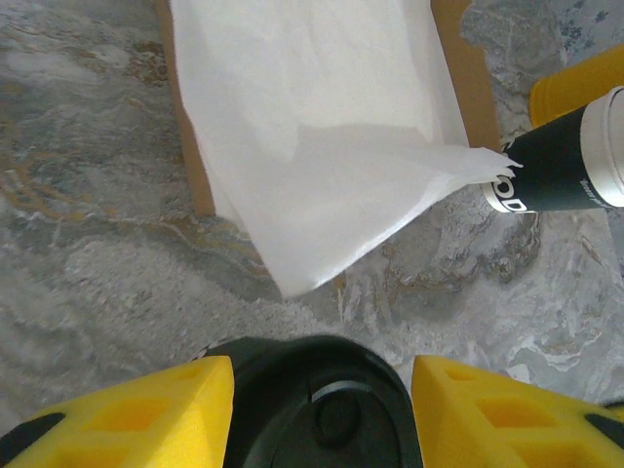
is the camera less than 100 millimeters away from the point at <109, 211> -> nope
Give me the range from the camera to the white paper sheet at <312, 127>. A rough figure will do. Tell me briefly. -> Somewhere near 234 millimeters.
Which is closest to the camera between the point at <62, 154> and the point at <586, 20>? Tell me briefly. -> The point at <62, 154>, I think.
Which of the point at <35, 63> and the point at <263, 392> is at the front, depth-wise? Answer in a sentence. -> The point at <263, 392> is the nearer one.
